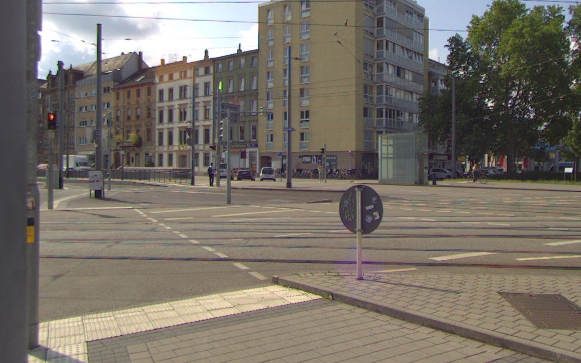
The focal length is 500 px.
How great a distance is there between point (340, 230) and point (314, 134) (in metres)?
52.9

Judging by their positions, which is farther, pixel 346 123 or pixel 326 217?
pixel 346 123

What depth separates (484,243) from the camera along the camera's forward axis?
952cm

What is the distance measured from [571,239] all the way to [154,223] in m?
8.99

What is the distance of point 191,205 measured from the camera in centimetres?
1679

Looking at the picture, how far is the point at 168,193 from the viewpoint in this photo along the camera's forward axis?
78.2ft

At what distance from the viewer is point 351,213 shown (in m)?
15.2

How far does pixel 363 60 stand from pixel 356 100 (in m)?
4.94

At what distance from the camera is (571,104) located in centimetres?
5610

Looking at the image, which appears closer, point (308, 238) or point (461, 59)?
point (308, 238)

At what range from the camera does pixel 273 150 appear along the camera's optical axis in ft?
223

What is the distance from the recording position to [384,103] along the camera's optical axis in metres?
62.3

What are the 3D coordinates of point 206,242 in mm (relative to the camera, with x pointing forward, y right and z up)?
(9350, -1549, -1079)

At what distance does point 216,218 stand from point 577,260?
830 cm

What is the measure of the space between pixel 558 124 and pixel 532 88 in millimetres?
5709

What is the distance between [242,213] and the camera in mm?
14571

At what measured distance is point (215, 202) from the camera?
18.3m

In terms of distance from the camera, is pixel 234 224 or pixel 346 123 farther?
pixel 346 123

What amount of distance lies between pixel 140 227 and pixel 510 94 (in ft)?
190

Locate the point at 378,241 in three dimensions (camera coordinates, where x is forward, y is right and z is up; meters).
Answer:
(9.70, 1.68, -1.10)

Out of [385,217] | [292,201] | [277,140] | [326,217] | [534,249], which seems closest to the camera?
[385,217]

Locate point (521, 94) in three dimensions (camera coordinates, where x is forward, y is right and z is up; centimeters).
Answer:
(5866, 2692, 977)

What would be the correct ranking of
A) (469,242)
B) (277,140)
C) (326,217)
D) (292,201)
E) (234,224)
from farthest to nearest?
(277,140) → (292,201) → (326,217) → (234,224) → (469,242)
